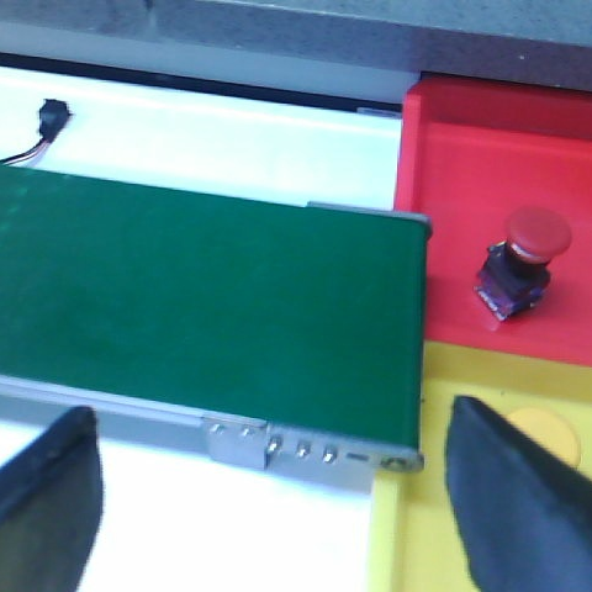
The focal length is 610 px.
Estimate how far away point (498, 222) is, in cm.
46.8
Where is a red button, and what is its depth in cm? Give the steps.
Pixel: (538, 233)
Opposite edges: (521, 208), (554, 256)
Size in the image = sqrt((554 - 521)^2 + (256 - 208)^2) = 58 px
Real size ≈ 3.5 cm
Distance from the camera = focal length * real size / size in the image = 610 * 3.5 / 58 = 36.8 cm
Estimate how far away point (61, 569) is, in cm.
8.9
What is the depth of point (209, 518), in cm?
34.9
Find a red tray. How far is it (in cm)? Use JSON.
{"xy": [491, 148], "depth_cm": 51.0}
